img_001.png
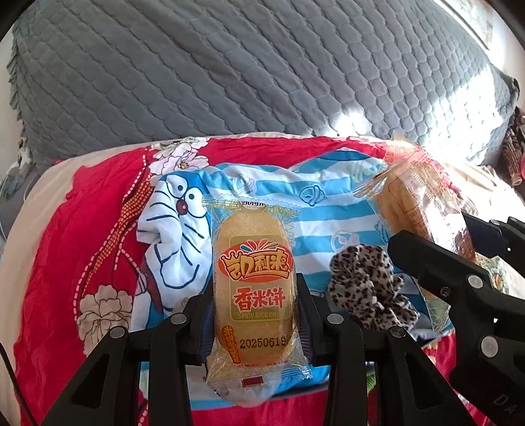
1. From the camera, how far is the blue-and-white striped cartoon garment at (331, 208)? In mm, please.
255mm
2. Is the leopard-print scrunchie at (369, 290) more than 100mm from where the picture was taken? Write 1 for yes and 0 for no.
1
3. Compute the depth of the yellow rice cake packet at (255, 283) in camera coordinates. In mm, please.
90mm
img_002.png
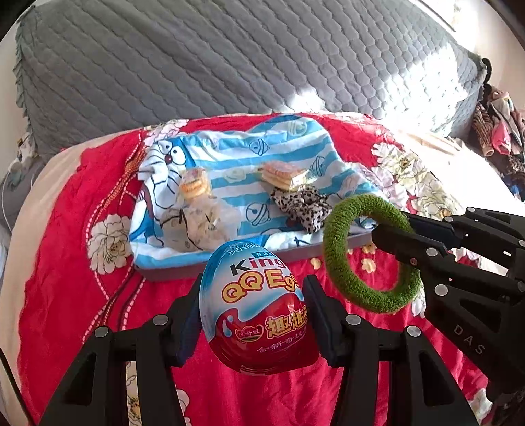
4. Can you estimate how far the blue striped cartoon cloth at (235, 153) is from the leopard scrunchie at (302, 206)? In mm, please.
174mm
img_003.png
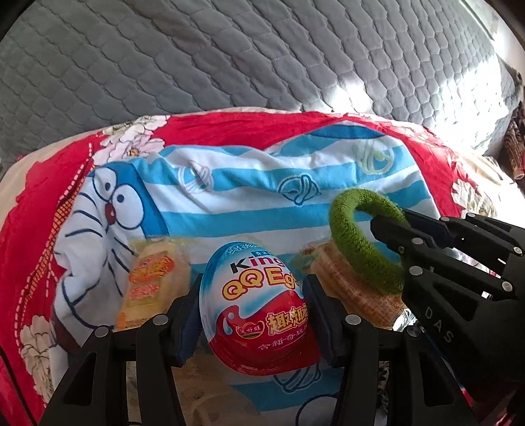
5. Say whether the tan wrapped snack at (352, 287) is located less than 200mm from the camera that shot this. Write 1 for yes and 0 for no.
1
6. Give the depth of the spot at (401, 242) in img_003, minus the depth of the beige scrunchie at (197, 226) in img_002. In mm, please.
-116mm
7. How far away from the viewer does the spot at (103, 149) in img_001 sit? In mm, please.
375mm
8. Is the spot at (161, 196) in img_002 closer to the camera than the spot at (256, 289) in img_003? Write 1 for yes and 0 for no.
0
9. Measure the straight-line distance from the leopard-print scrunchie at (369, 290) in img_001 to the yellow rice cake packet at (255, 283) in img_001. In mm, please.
124mm
